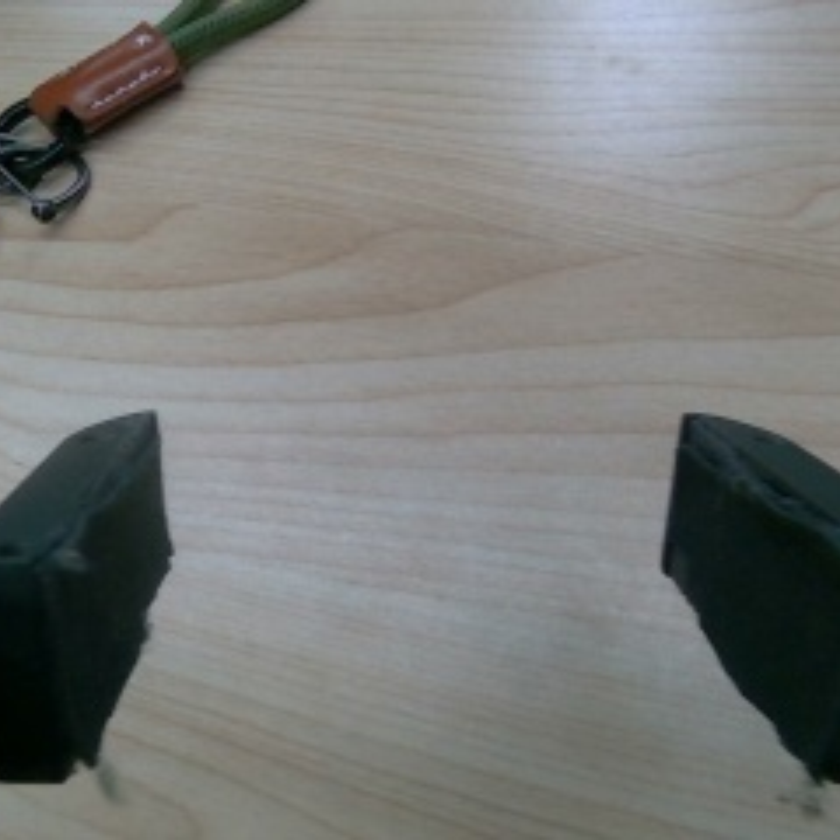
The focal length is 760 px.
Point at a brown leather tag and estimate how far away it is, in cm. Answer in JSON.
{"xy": [127, 75], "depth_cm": 20.1}
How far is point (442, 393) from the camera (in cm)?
16.1
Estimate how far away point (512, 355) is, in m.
0.164
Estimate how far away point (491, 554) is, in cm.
14.6
